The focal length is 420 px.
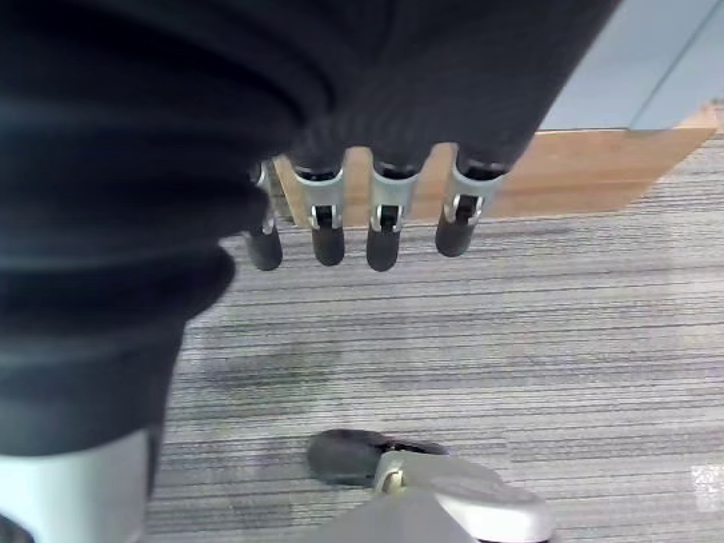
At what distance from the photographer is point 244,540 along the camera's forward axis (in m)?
0.49

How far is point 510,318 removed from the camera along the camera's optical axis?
0.57 meters

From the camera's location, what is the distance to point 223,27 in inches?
2.01

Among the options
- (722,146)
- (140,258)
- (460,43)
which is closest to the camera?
(140,258)

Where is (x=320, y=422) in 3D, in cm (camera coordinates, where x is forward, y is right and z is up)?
(53.3, -5.4, -19.6)

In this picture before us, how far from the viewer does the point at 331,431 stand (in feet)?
1.73

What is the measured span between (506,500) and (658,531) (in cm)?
37.9

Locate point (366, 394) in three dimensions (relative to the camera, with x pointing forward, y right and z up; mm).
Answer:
(543, 5, -161)

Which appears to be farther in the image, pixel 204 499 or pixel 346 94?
pixel 204 499

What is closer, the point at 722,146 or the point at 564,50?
the point at 564,50

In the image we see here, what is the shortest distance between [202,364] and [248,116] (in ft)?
1.83

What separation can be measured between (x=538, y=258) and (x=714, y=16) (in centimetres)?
30.2

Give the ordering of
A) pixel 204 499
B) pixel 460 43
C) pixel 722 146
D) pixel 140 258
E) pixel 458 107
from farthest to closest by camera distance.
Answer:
pixel 722 146 > pixel 204 499 > pixel 458 107 > pixel 460 43 > pixel 140 258

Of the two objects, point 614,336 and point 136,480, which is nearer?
point 136,480

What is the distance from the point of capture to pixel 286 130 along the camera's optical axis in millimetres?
73

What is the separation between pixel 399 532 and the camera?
0.577 feet

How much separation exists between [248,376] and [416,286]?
0.26m

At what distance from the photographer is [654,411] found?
532 millimetres

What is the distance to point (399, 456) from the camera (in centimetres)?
33.5

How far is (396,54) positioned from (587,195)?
0.56 m

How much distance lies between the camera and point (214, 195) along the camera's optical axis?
0.207ft

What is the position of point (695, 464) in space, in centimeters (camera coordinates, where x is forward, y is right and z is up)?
(51.3, 39.5, -23.1)

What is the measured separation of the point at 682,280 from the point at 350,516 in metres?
0.58
